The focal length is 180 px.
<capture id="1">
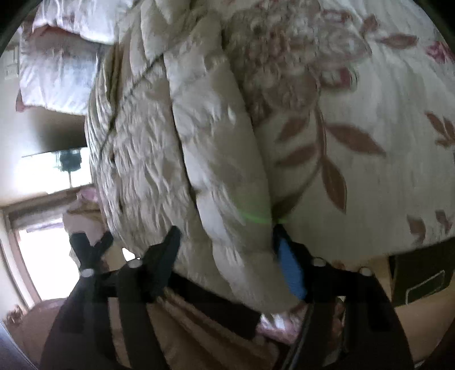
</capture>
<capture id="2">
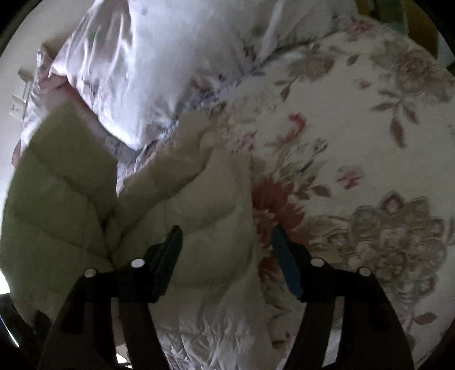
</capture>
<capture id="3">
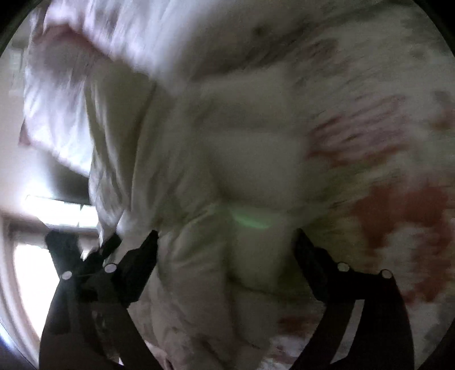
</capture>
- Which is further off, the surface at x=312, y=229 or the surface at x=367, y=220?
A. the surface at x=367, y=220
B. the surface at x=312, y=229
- B
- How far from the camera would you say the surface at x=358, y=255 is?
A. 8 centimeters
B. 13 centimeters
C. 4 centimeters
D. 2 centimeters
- A
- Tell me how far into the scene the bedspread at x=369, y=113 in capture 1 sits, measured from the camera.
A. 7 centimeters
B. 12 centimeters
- A
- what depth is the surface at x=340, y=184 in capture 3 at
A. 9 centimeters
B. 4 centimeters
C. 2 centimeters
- A
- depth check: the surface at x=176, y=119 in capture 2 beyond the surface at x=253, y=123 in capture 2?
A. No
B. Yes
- B
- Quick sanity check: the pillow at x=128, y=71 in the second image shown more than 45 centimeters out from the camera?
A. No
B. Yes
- A
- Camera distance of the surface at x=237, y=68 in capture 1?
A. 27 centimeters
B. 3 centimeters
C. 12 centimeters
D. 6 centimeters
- C
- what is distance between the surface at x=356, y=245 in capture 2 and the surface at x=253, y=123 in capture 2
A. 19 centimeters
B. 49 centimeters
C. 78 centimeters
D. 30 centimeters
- A
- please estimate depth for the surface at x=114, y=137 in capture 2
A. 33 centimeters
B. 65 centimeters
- A
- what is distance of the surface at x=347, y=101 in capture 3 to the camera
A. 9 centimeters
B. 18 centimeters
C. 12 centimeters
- A
